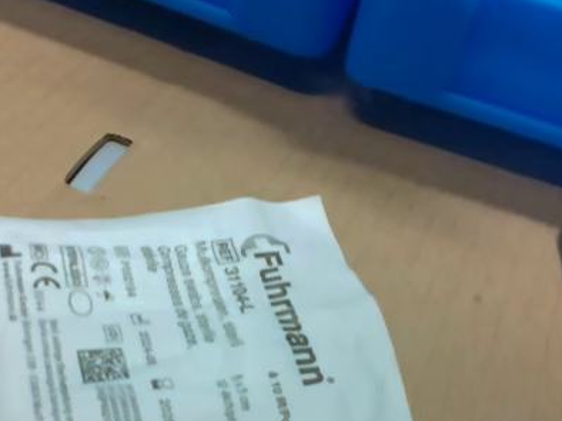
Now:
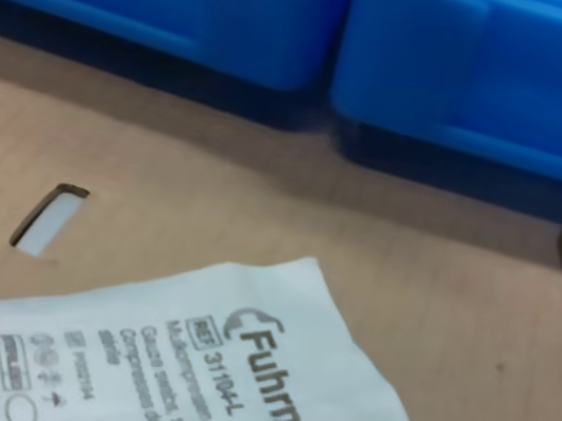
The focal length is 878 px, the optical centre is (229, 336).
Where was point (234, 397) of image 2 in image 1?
[247, 300]
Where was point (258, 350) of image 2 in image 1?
[268, 266]
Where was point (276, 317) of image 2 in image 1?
[283, 241]
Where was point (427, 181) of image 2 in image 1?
[428, 142]
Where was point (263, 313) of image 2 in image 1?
[273, 238]
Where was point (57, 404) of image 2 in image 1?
[108, 299]
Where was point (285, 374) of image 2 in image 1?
[288, 285]
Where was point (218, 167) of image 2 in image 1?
[245, 124]
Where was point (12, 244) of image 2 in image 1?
[67, 182]
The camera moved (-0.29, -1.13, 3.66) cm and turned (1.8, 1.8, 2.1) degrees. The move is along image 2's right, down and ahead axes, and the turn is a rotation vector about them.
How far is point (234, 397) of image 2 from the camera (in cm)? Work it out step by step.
Match in image 1: (247, 300)
Lens distortion: small
Without the rotation = (247, 300) rotated by (-1.8, -1.8, -2.1) degrees = (219, 327)
Parallax in y = 327 − 397 = -70 px
Pixels from centre = 327 − 336 = -9 px
Depth = (focal length × move down − pixels from centre × move ahead) ÷ parallax = (878 × (-1.13) − (-9) × 3.66) ÷ (-70) = (-992.14 − (-32.94)) ÷ (-70) = -959.2 ÷ (-70) = 13.7 cm
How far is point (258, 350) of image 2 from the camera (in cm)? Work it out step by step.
Match in image 1: (268, 266)
Lens distortion: small
Without the rotation = (268, 266) rotated by (-1.8, -1.8, -2.1) degrees = (238, 293)
Parallax in y = 293 − 350 = -57 px
Pixels from centre = 293 − 336 = -43 px
Depth = (focal length × move down − pixels from centre × move ahead) ÷ parallax = (878 × (-1.13) − (-43) × 3.66) ÷ (-57) = (-992.14 − (-157.38)) ÷ (-57) = -834.76 ÷ (-57) = 14.6 cm
